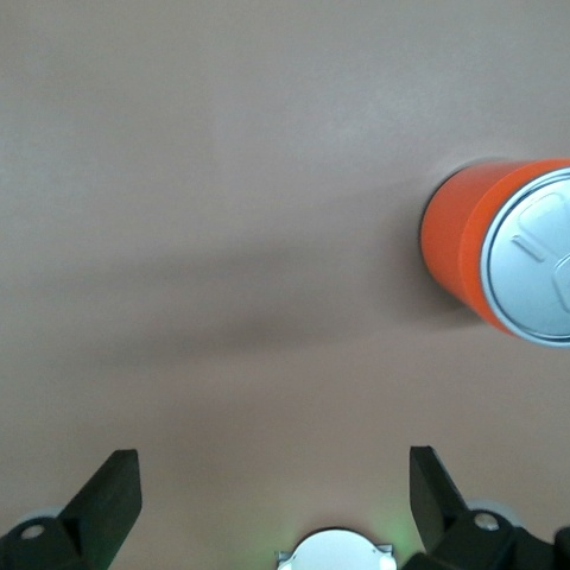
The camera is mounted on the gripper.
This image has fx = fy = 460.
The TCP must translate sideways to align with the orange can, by 230 mm to the right.
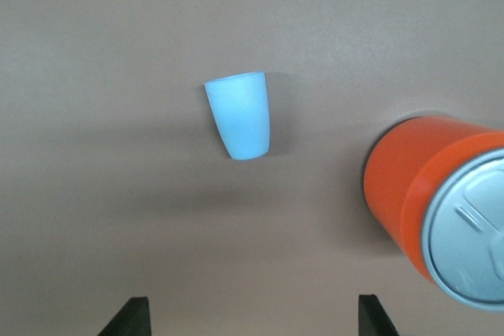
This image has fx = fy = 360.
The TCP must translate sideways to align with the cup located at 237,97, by 34 mm to the left.
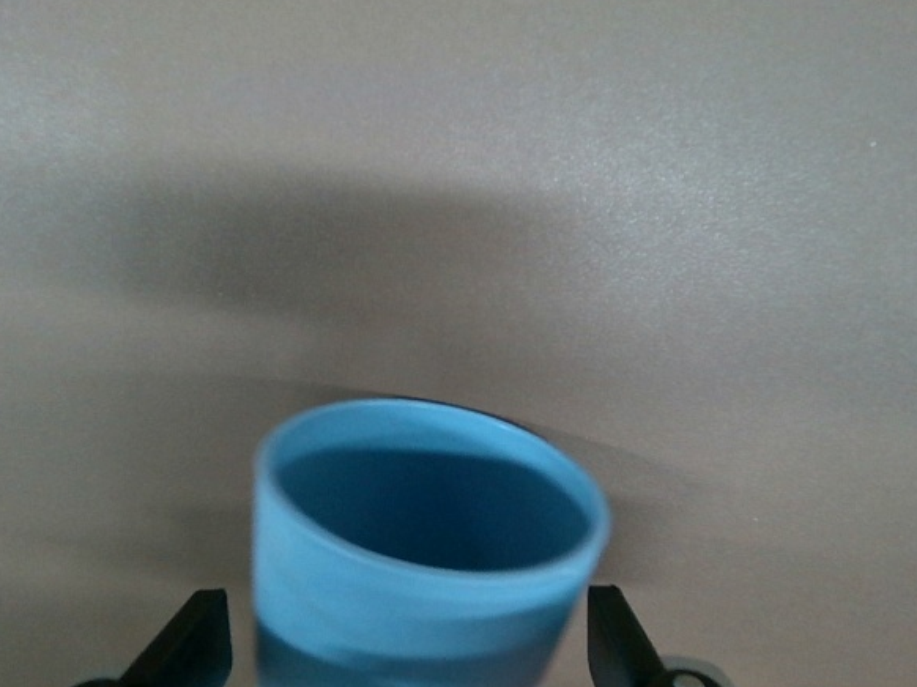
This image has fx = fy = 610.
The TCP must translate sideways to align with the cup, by 6 mm to the right.
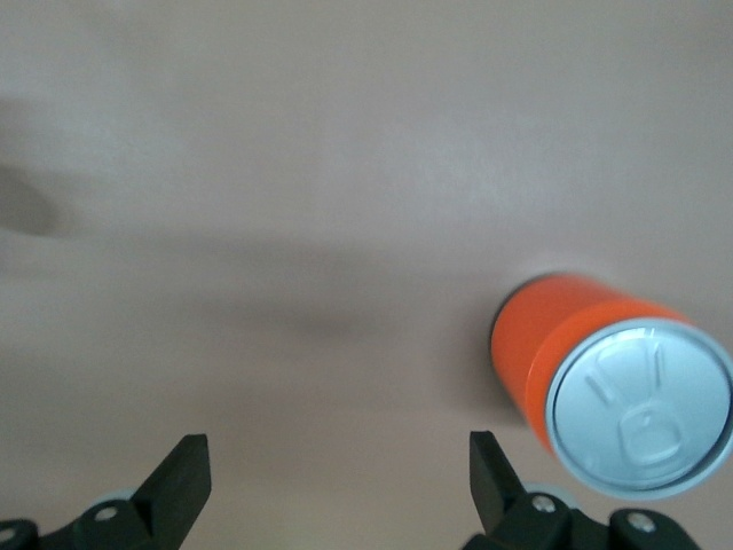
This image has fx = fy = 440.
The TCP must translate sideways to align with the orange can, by 232 mm to the right.
